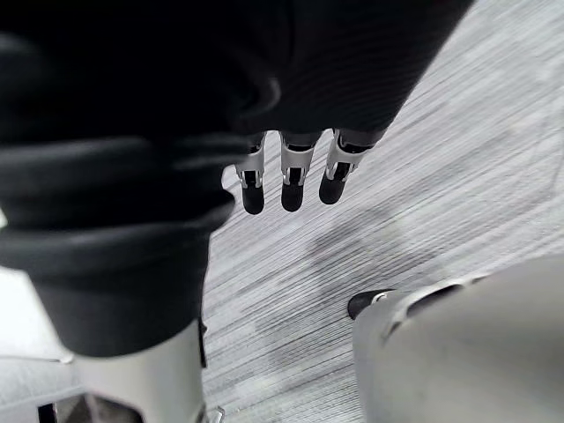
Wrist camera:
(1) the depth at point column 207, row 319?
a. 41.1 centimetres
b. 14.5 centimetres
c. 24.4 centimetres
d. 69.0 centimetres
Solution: d
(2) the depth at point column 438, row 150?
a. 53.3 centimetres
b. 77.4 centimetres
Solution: a
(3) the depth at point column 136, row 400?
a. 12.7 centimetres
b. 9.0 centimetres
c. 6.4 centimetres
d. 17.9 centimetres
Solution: c
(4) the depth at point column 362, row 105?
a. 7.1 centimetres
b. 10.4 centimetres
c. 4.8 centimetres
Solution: a
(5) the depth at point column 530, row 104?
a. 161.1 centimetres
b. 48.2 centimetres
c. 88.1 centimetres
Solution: b
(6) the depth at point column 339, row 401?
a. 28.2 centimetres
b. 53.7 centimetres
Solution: b
